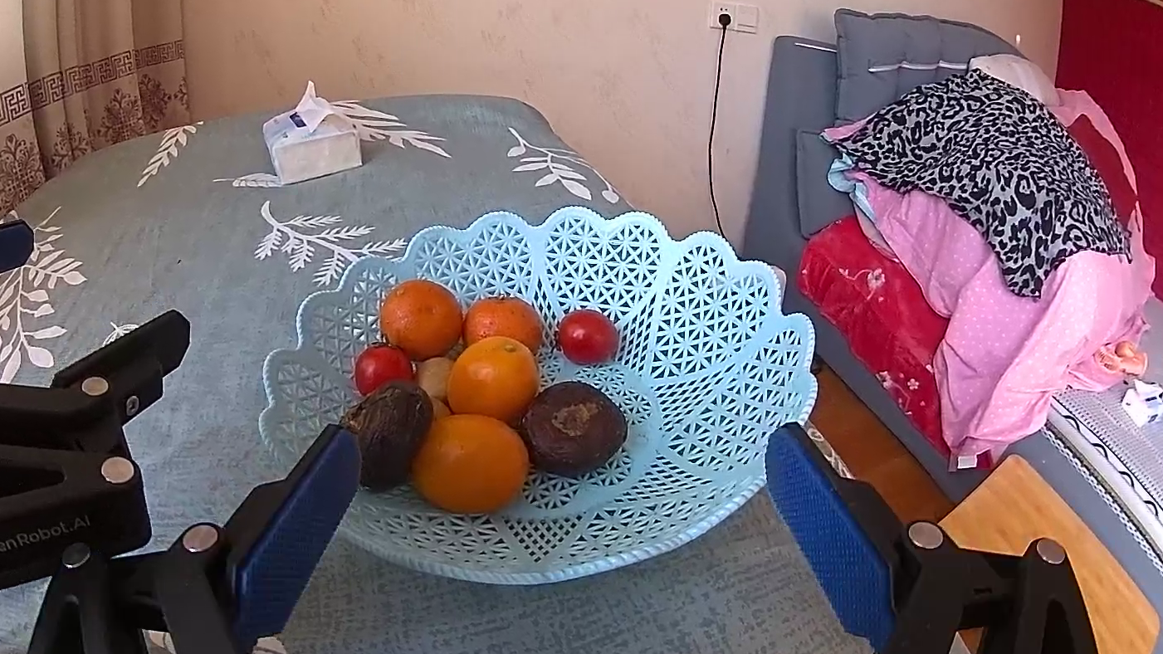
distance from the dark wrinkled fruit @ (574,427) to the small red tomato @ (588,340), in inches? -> I get 2.5 in.
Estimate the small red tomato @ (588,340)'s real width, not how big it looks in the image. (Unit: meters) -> roughly 0.030 m
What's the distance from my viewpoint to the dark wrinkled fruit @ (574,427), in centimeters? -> Approximately 18.9 cm.
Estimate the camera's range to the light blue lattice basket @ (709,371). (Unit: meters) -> Somewhere near 0.222 m.
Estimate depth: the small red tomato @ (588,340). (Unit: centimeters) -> Around 24.6 cm.
